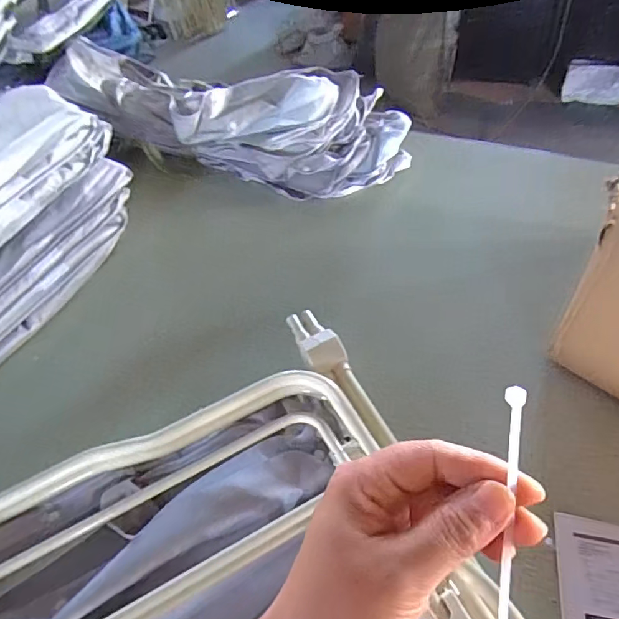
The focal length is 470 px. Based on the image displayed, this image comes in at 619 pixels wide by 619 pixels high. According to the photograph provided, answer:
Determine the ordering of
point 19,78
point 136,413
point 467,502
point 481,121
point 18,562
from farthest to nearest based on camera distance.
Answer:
point 481,121 → point 19,78 → point 136,413 → point 18,562 → point 467,502

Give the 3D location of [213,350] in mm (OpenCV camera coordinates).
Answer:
(-158, 67, 774)

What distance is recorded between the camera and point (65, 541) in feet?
1.748

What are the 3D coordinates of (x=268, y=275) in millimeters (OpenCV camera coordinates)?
(-75, -63, 867)

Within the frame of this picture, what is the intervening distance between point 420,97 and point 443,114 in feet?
0.519

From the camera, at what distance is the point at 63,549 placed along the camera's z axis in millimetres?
535

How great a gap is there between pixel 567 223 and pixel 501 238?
4.41 inches

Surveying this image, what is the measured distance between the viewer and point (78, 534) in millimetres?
537

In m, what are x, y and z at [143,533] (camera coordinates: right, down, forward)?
(-0.185, 0.251, 0.523)

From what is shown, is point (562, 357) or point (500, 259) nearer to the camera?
point (562, 357)

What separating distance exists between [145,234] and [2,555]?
605 millimetres

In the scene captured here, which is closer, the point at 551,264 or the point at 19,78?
the point at 551,264

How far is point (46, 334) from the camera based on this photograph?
80.1 cm

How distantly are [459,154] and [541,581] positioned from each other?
0.754 m

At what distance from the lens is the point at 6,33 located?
3.724ft

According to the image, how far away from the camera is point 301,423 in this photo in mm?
574

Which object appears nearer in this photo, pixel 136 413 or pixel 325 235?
pixel 136 413

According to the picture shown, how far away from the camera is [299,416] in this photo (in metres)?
0.581

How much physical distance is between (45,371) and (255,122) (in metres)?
0.622

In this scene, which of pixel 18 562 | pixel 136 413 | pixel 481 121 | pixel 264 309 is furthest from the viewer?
pixel 481 121

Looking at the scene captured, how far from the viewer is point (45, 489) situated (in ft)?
1.863

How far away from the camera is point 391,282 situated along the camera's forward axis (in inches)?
35.34

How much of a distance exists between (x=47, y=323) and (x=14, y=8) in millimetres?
845
